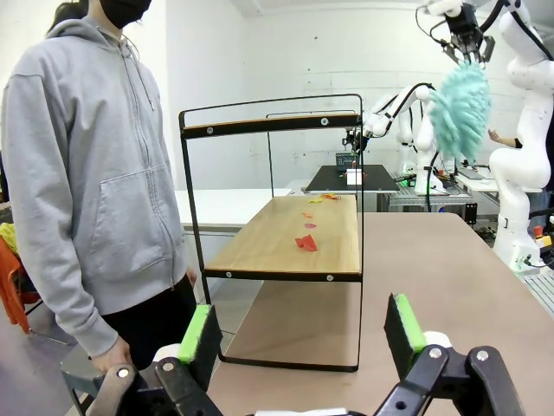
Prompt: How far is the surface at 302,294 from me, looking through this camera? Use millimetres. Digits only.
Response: 625

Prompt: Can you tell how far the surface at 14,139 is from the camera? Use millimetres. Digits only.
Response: 349

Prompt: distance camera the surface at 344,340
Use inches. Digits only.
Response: 18.5

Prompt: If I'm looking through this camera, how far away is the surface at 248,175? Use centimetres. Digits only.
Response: 346.4

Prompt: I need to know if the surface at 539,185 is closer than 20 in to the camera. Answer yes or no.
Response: no

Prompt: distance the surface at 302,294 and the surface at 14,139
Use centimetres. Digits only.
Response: 60.0

